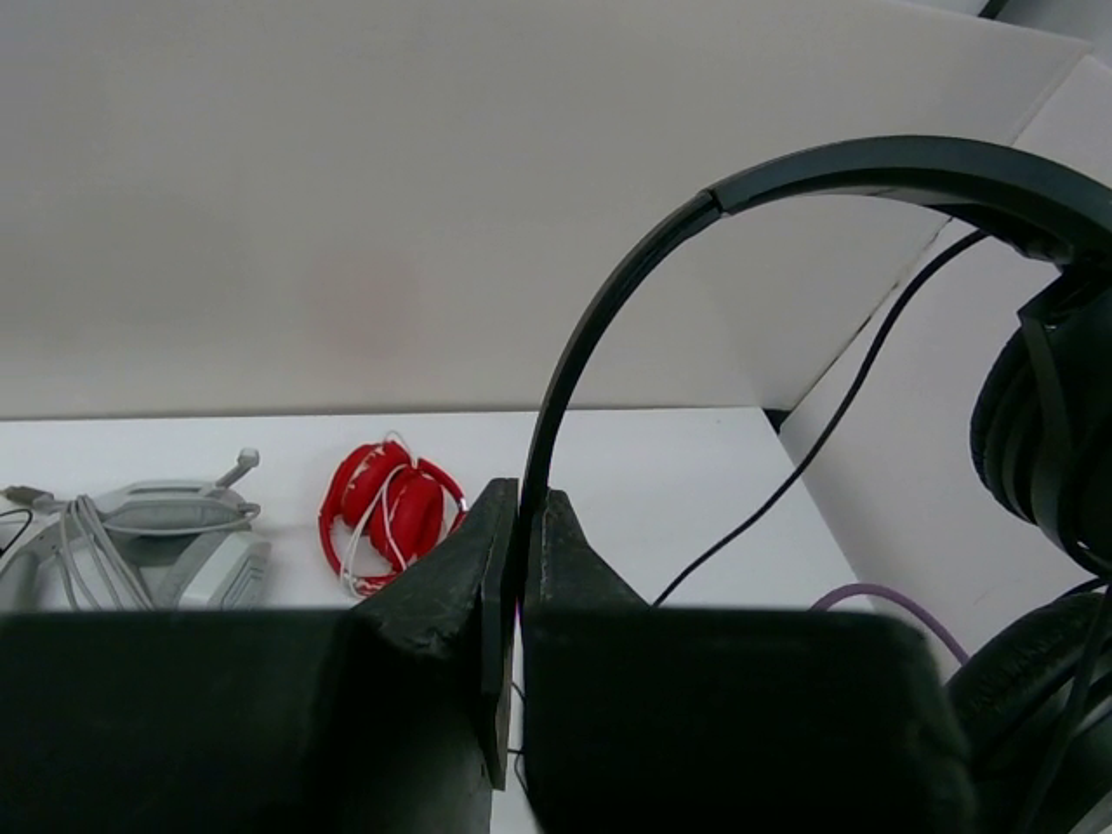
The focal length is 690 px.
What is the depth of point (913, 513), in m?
0.852
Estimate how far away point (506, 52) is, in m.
0.498
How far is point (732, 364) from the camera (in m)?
0.911
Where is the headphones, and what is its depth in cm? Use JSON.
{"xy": [388, 494], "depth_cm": 65.2}
